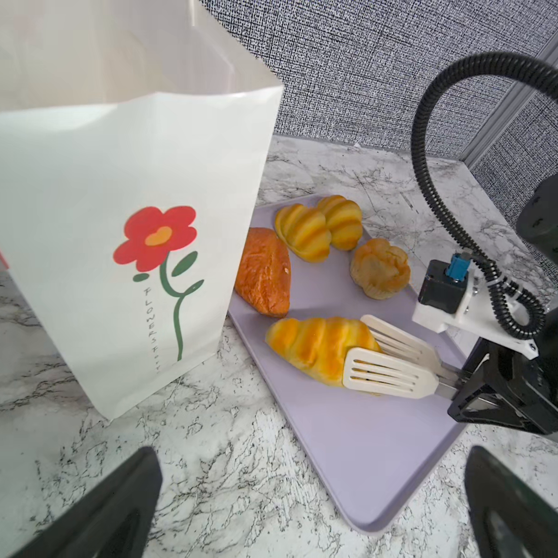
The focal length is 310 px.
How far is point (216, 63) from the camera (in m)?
0.16
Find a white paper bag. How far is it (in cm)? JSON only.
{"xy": [92, 217], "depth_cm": 11.1}
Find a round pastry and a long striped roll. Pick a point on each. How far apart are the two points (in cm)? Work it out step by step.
Round pastry: pixel (380, 268), depth ≈ 42.4 cm
Long striped roll: pixel (309, 343), depth ≈ 30.7 cm
Difference across the image ≈ 12.2 cm
Depth difference = 42.4 − 30.7 = 11.7 cm
Distance = √(difference across the image² + depth difference²) = √(12.2² + 11.7²) = 16.9 cm
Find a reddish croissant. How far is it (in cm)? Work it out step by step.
Pixel: (264, 278)
Opposite edges: (261, 313), (266, 228)
Apparent size = √((266 − 261)² + (313 − 228)²) = 85 px
Actual size ≈ 10.2 cm
Distance from the camera = focal length × actual size / apparent size = 310 × 10.2 / 85 = 37.2 cm
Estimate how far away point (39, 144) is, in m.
0.08
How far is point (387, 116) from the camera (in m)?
0.69
